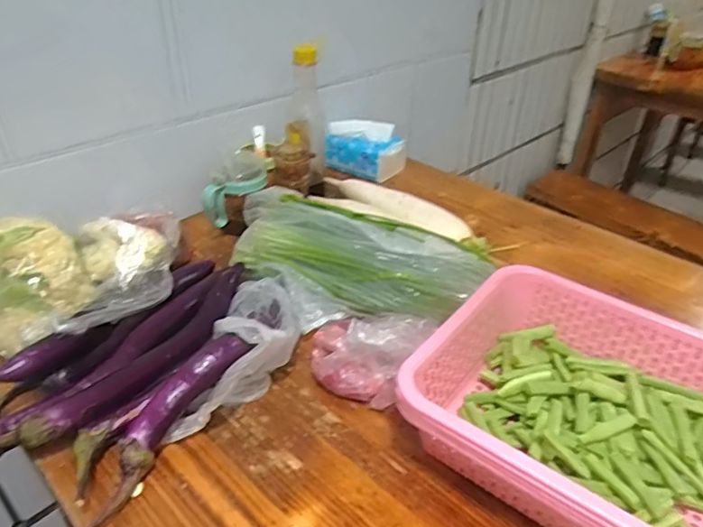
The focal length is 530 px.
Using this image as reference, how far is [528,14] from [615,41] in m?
0.856

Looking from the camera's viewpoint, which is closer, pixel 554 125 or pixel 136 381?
pixel 136 381

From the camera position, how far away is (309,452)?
0.491 metres

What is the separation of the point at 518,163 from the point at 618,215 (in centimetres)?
32.1

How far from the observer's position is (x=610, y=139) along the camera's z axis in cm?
232.0

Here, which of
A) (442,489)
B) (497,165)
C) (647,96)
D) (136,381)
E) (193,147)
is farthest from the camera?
(647,96)

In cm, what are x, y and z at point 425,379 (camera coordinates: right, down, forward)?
(6.6, 10.3, 47.2)

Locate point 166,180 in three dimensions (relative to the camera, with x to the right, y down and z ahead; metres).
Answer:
(-0.302, -0.135, 0.871)

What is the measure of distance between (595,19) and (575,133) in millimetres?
348

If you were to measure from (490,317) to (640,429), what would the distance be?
16.6cm

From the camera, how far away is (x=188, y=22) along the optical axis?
761 mm

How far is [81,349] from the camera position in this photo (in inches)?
21.08

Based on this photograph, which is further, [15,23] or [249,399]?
[15,23]

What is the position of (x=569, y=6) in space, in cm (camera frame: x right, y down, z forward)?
(63.0, -74.1, 153.6)

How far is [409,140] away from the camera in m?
1.224

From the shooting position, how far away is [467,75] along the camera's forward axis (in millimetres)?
1261

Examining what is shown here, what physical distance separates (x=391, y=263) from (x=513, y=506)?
28.1 centimetres

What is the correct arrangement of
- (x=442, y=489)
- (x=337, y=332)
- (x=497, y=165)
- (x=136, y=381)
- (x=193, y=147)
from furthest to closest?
1. (x=497, y=165)
2. (x=193, y=147)
3. (x=337, y=332)
4. (x=136, y=381)
5. (x=442, y=489)

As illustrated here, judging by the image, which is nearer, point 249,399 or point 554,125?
point 249,399

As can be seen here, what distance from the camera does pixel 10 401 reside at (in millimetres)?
502

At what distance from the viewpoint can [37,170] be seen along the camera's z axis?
677mm

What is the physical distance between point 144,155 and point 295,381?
44.0cm

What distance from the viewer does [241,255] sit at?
0.654 metres
